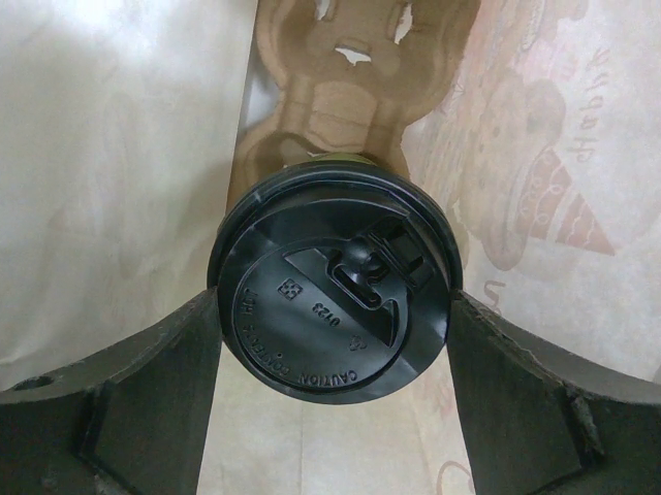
**Question:** what depth is point (593,397) at
Use cm.
**Answer:** About 6.2 cm

**Question:** Depth to point (134,389), please. Use cm.
**Answer:** About 8.1 cm

**Question:** Guess how far the takeout coffee located at (333,284) is from the lens. Use cm.
**Answer:** About 14.1 cm

**Question:** What distance separates point (485,465) from the camera? Use cm.
**Answer:** About 10.5 cm

**Question:** Which has the larger distance to the camera, point (532,374) or point (396,322)?
**Answer:** Point (396,322)

